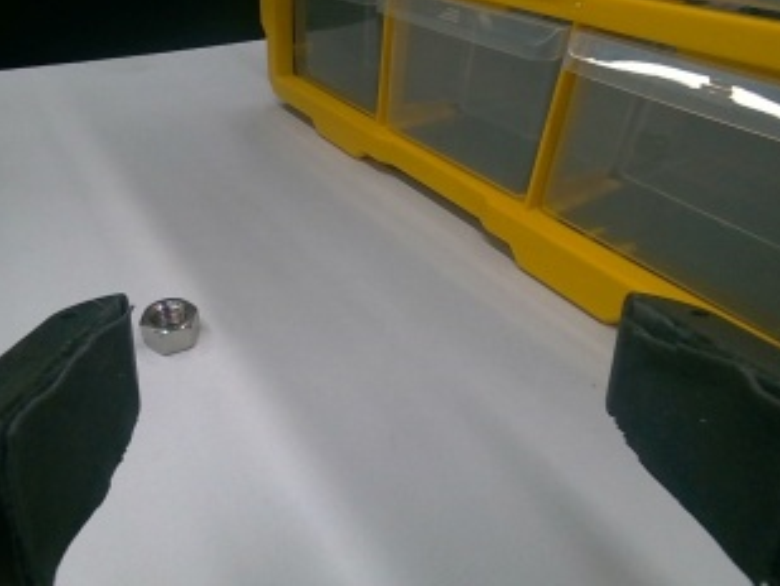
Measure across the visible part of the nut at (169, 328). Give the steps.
True span ~ 2.2 cm
Edges: (169, 299), (169, 354)
Span in the image = 354 - 299 = 55 px
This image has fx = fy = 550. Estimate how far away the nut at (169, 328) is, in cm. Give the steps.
Depth = focal length * true span / span in the image = 550 * 2.2 / 55 = 22.0 cm
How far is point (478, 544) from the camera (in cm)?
15.8
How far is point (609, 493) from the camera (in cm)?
17.2
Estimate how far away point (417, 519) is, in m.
0.164
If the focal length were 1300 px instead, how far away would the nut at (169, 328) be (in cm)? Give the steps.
Depth = focal length * true span / span in the image = 1300 * 2.2 / 55 = 52.0 cm
